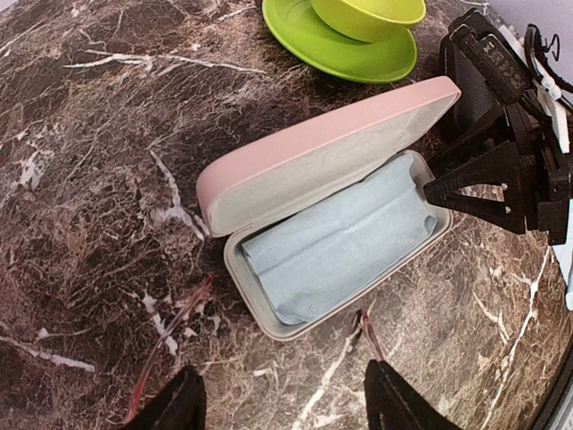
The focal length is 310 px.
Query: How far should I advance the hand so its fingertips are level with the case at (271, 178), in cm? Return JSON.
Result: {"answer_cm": 5.8}
